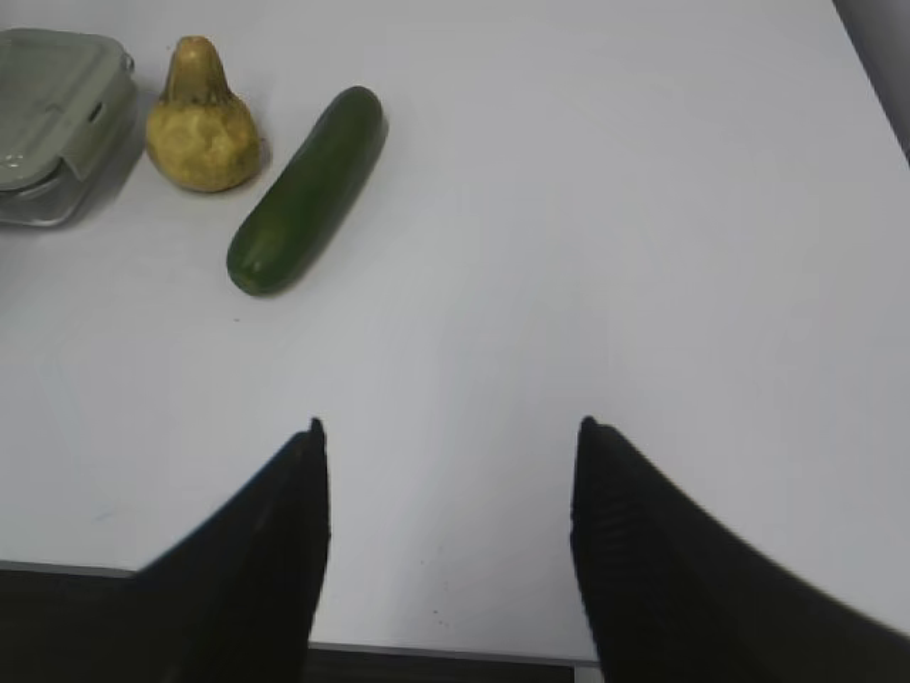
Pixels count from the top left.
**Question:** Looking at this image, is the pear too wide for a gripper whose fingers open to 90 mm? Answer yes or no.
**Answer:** no

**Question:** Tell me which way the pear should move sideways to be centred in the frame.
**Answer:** right

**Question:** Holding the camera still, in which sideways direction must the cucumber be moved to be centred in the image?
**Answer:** right

